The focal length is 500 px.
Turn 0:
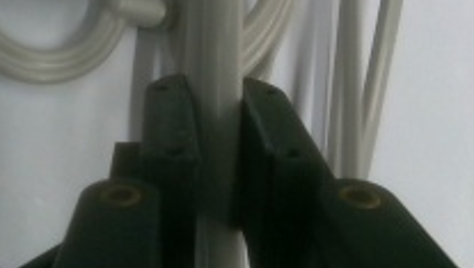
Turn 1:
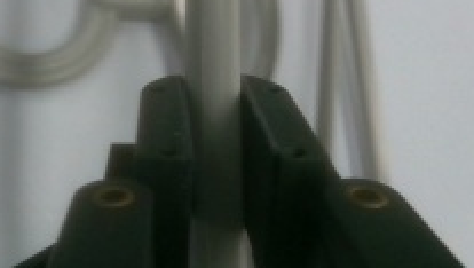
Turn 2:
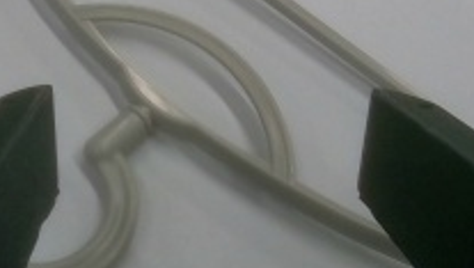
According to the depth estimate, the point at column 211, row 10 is 25.1 centimeters from the camera.
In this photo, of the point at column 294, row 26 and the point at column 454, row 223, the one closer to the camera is the point at column 454, row 223.
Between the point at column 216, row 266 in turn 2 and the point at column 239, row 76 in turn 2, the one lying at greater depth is the point at column 239, row 76 in turn 2.
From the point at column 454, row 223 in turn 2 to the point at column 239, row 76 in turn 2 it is 15.7 centimeters.
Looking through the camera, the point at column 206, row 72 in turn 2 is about 22.8 centimeters away.
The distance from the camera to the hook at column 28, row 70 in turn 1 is 16.2 centimeters.
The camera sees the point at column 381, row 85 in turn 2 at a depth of 25.6 centimeters.
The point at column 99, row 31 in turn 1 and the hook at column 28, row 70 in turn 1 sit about 3.1 centimeters from each other.
